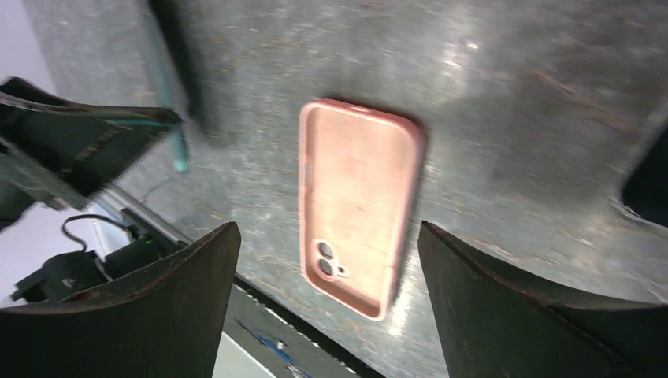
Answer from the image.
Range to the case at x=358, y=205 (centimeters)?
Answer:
approximately 22.3cm
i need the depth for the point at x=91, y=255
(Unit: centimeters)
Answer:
approximately 43.2cm
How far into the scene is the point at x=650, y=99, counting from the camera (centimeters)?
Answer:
approximately 12.0cm
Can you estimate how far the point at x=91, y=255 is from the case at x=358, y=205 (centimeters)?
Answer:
approximately 39.5cm
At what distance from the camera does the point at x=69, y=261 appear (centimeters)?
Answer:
approximately 39.7cm
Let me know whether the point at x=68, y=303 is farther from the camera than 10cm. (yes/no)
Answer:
no
